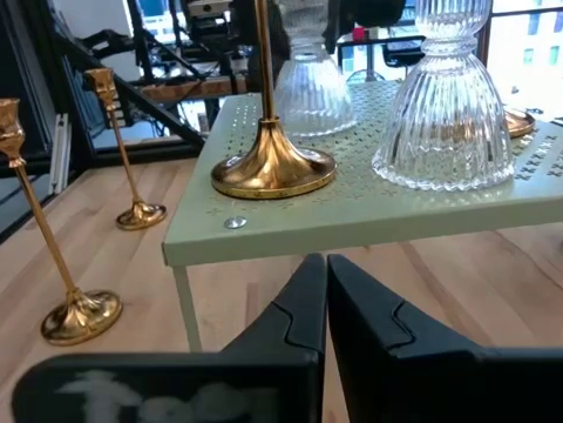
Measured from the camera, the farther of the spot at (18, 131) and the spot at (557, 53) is the spot at (557, 53).
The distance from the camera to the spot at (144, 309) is 0.355 m.
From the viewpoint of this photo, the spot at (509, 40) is 3.542 m away.
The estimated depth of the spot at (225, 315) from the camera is 0.336 m.
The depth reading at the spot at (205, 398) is 0.034 m.
